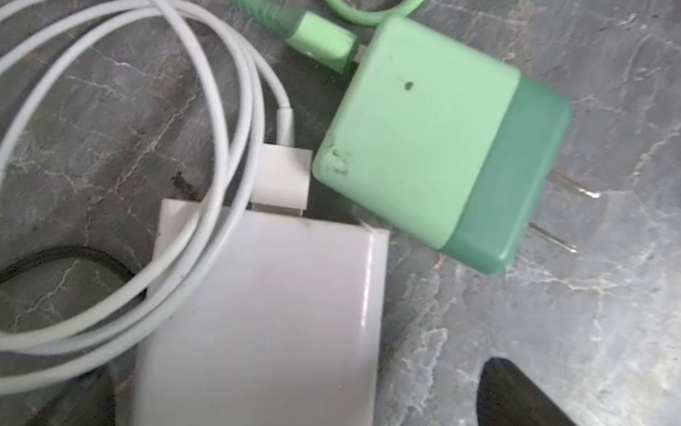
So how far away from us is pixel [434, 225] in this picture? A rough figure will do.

4 inches.

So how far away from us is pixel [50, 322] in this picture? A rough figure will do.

5 inches.

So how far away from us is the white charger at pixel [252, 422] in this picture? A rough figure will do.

4 inches.

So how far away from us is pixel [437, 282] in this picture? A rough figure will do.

5 inches.

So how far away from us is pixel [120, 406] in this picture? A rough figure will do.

5 inches.

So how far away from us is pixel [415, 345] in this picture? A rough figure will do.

5 inches.

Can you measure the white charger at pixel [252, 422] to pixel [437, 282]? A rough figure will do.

2 inches.

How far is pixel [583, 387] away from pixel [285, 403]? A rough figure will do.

3 inches.

